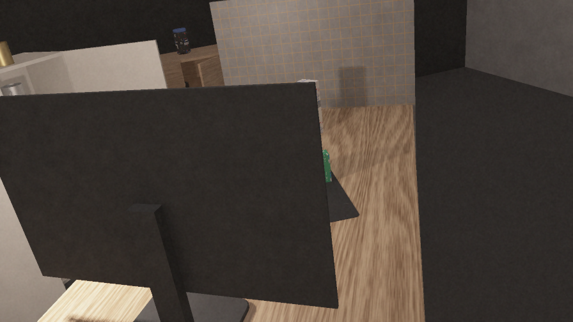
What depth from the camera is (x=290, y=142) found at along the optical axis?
652mm

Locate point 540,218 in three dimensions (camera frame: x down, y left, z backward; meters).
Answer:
(0.276, -1.214, -2.214)

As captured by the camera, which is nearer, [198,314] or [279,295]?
[279,295]

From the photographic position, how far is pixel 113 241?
2.785 feet

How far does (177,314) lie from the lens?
84.5 centimetres

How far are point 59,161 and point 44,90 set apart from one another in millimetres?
1716

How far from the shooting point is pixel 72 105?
0.737 metres

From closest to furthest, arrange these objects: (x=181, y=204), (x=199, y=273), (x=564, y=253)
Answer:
(x=181, y=204)
(x=199, y=273)
(x=564, y=253)

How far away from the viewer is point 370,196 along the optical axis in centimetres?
126.3

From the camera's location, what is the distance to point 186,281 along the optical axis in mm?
839

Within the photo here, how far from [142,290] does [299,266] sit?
45.1 cm

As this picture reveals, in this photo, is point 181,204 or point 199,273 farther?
point 199,273

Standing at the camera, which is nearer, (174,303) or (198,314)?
(174,303)

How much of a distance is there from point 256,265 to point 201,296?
251 millimetres

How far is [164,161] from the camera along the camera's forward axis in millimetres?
732

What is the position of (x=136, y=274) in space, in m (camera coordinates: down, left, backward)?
(0.213, 0.281, -0.870)

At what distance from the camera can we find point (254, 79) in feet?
6.538

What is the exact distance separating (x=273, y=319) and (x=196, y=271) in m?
0.186

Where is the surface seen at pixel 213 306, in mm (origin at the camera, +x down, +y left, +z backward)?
(292, 147, -929)

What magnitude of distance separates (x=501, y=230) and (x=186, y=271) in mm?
1796

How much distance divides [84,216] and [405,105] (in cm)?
139.4

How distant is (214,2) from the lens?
1.887 m

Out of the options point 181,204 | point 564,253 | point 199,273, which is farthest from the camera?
point 564,253
